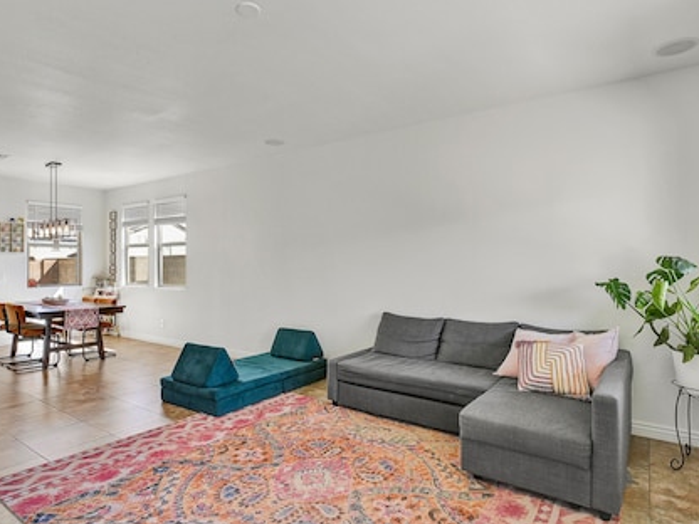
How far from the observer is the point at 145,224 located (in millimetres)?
7670

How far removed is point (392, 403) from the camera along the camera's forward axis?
381cm

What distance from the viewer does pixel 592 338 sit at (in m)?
3.37

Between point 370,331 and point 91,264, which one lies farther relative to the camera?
point 91,264

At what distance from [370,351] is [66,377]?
11.7ft

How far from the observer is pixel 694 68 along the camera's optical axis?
3.46 m

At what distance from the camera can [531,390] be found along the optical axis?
321 centimetres

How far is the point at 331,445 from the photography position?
3.28m

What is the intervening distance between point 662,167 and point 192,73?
3.56m

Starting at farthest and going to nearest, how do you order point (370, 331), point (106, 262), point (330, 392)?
point (106, 262) → point (370, 331) → point (330, 392)

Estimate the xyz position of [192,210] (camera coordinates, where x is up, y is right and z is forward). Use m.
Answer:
(0.77, -2.39, 6.83)

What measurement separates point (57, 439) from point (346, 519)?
2.37 m

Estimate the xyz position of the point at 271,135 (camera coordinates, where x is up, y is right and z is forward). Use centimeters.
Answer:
(139, -87, 498)

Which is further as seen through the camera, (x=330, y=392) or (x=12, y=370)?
(x=12, y=370)

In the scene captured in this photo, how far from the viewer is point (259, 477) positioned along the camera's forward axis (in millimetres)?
2784

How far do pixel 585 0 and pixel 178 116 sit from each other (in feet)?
11.1

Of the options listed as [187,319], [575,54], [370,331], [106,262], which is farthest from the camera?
[106,262]

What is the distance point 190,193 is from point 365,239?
10.7ft

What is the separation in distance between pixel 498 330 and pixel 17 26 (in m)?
4.03

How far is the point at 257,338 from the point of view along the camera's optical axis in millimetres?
6062

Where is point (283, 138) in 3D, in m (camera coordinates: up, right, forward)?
(1.38, -0.76, 5.11)

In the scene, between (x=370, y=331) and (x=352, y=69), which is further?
(x=370, y=331)

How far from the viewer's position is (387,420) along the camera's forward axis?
3817mm
